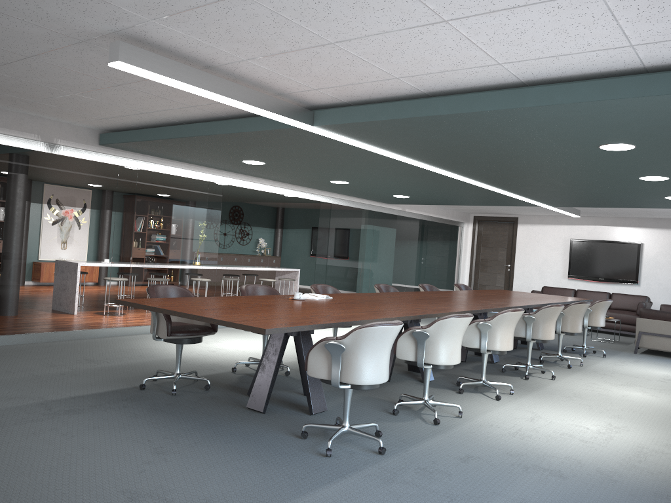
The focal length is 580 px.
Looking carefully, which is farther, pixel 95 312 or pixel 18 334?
pixel 95 312

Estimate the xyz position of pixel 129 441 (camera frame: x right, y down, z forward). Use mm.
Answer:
(-1135, 1048, 3200)

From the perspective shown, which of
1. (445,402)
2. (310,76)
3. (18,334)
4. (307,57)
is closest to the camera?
(307,57)

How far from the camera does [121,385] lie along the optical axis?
14.3 feet

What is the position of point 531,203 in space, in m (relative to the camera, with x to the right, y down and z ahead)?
(2.87, -0.71, 8.53)

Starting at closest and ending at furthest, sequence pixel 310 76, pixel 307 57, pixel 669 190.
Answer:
pixel 307 57 < pixel 310 76 < pixel 669 190

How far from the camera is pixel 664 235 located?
36.0 ft

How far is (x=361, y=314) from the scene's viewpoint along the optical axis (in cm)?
400

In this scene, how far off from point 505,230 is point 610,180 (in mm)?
7187

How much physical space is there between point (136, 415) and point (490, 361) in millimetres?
4210

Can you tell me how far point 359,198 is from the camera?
9.83 metres

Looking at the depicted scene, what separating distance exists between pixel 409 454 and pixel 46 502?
187 cm

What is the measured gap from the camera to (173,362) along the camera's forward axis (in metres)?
5.31

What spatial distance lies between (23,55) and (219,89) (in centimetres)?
124

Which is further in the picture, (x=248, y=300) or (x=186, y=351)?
(x=186, y=351)

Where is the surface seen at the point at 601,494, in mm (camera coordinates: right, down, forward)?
(1354, 1237, 2954)

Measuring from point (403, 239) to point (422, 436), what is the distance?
25.4 feet

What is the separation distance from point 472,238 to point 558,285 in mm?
2177

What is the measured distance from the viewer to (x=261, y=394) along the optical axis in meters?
3.95

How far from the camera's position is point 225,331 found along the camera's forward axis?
7.34 meters

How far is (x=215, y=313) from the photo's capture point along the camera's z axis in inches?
137

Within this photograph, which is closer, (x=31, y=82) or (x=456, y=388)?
(x=31, y=82)

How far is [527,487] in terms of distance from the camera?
297cm
